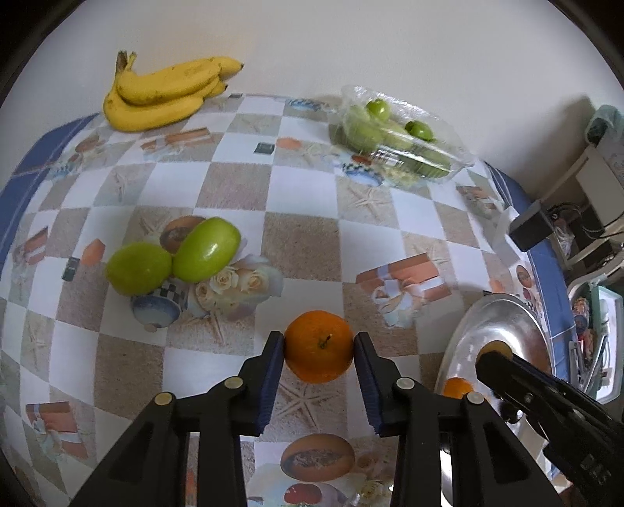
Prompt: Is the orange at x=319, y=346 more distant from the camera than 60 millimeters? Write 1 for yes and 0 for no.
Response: 1

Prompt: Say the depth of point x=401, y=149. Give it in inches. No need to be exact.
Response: 10 inches

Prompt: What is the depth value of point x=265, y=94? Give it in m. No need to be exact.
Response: 0.30 meters

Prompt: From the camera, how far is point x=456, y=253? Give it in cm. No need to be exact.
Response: 24 centimeters

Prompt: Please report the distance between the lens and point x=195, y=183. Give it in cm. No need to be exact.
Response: 20 centimeters

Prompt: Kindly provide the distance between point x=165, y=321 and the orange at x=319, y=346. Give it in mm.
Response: 116 millimeters

